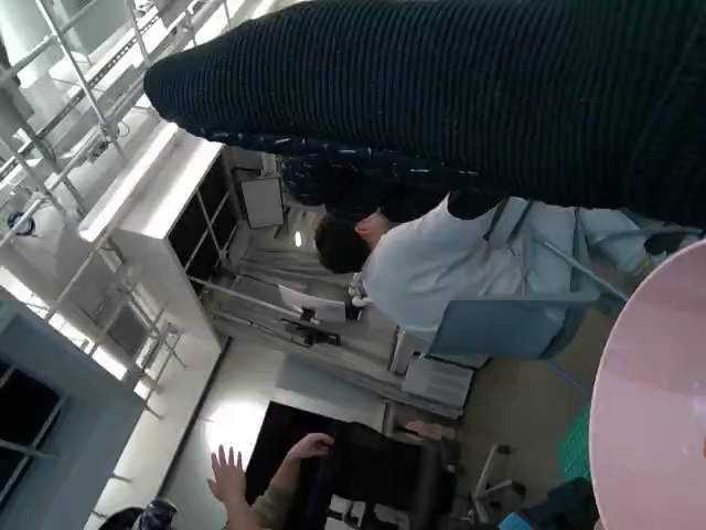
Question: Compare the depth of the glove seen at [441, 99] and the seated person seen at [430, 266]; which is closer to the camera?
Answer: the glove

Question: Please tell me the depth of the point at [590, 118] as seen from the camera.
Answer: approx. 2.5 inches

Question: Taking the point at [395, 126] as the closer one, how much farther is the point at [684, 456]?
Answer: approx. 7.7 inches

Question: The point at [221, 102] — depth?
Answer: approx. 3.3 inches

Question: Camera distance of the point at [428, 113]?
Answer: approx. 2.8 inches

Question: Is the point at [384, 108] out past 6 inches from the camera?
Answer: no

